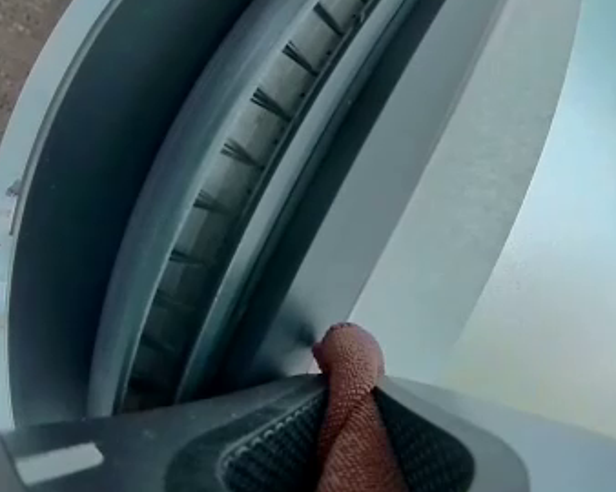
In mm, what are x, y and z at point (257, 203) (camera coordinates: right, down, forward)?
(-13, -11, 72)

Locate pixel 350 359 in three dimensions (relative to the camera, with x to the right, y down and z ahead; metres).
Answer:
(0.015, 0.042, 0.097)

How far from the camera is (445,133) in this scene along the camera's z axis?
0.369 ft

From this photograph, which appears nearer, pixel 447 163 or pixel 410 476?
pixel 410 476

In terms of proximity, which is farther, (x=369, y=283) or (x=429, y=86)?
(x=369, y=283)

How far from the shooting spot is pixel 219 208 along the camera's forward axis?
0.069m

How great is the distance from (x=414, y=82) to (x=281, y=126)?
0.167 ft

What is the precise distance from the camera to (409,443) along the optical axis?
0.071m

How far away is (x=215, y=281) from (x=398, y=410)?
6.9 centimetres

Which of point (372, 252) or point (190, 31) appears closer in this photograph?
point (190, 31)

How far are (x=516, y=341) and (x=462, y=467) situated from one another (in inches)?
2.28

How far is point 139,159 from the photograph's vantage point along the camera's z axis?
0.076m

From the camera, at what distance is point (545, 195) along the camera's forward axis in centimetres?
8.5

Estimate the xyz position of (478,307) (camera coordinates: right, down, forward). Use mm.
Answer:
(67, 25, 95)

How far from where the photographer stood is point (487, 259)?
9.6 centimetres

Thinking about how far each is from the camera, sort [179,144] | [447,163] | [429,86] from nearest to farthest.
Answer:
[179,144], [429,86], [447,163]

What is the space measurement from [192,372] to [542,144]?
15.9cm

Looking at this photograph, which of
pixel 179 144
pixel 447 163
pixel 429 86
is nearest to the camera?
pixel 179 144

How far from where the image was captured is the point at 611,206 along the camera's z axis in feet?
0.225

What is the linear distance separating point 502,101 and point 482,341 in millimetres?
110

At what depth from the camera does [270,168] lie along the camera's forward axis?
0.072 metres

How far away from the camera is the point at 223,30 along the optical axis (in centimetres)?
7.1
